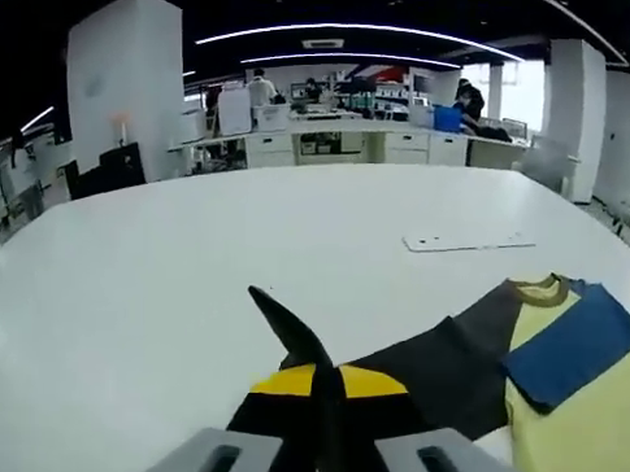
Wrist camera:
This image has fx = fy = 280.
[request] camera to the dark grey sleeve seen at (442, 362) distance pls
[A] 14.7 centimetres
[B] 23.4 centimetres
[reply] B
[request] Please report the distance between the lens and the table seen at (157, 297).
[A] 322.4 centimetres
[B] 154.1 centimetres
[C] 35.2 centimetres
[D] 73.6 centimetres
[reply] C
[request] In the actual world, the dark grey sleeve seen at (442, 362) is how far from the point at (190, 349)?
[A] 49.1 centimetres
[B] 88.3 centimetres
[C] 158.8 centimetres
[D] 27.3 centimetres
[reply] D
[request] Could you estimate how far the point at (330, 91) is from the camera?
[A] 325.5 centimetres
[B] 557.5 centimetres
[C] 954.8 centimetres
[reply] B
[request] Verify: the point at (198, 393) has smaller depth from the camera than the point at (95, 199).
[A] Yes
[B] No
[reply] A
